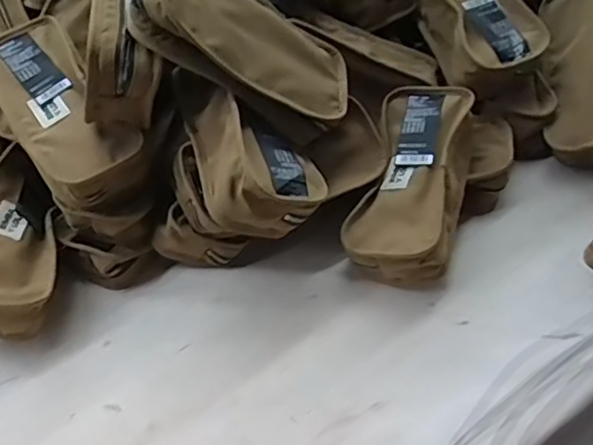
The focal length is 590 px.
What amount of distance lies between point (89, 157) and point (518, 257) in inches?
15.55

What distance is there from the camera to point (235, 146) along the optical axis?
1.498 ft

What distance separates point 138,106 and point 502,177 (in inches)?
13.48

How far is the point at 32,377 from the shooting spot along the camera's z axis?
50.6 centimetres

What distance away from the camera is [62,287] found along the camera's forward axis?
0.560 metres

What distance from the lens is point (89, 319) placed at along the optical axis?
0.545 meters

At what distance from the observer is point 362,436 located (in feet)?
1.461

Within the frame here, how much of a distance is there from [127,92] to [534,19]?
1.359 feet

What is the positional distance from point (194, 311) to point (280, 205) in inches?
5.64

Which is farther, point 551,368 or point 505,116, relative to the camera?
point 505,116

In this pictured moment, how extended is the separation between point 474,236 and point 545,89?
0.196m

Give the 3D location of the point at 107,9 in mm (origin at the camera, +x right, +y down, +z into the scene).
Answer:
(-149, -167, 472)

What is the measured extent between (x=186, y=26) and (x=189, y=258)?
214 mm

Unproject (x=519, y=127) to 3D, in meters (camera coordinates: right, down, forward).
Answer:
(0.226, -0.095, 0.617)

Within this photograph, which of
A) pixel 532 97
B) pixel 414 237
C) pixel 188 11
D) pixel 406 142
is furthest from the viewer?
pixel 532 97

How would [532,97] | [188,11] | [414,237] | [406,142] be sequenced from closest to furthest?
[188,11] < [414,237] < [406,142] < [532,97]

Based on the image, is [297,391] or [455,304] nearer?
[297,391]

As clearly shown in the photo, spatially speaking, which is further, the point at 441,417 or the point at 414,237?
the point at 414,237

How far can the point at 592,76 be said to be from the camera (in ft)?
1.937

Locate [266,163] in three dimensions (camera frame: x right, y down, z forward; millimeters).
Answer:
(-24, -46, 466)

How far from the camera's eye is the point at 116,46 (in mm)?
448

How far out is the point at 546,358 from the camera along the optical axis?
0.486 metres

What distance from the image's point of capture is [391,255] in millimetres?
496
